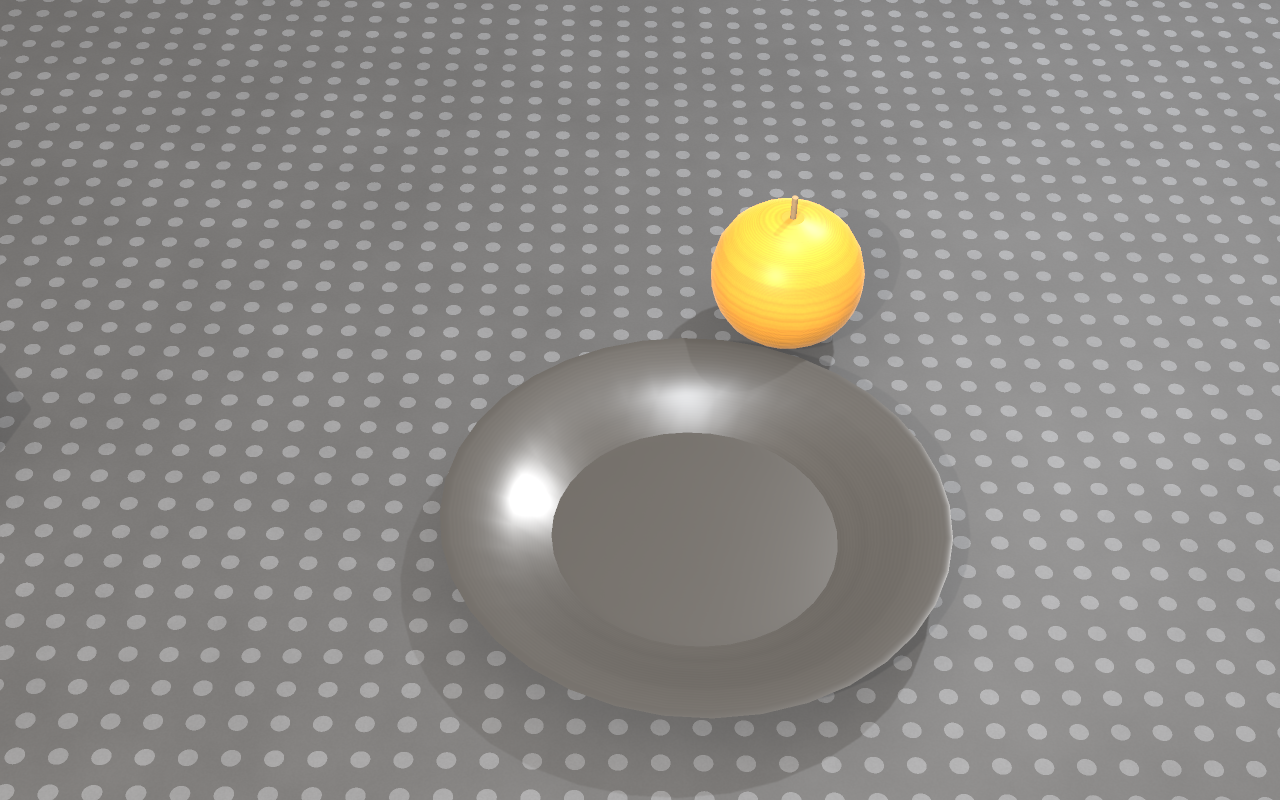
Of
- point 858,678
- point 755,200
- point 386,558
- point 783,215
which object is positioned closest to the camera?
point 858,678

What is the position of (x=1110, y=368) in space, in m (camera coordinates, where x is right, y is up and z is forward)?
(0.195, 0.013, 0.734)

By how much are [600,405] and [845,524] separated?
108 millimetres

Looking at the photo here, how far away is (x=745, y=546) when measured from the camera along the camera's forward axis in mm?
654

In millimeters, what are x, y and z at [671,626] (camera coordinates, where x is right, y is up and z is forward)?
(11, -80, 626)

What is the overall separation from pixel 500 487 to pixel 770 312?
131 millimetres

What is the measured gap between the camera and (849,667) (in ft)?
1.96

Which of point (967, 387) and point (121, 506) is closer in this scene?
point (121, 506)

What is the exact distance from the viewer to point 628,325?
74.7 cm

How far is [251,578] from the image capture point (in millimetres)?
643

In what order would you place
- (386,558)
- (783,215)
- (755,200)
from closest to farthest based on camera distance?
(386,558) → (783,215) → (755,200)

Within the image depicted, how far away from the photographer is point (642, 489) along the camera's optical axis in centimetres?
67.3

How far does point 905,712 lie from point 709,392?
15.9cm

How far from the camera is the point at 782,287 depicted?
69.9cm

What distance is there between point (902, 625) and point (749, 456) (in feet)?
0.35

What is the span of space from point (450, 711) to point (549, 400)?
142mm

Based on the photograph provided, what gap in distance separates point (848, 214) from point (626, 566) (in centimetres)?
23.8

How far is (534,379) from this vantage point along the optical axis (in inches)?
27.41

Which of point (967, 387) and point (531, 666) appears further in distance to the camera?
point (967, 387)

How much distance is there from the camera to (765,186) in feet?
2.69

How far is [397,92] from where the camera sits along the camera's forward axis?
86.8cm

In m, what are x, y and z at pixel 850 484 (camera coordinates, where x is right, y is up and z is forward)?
(0.080, -0.032, 0.671)
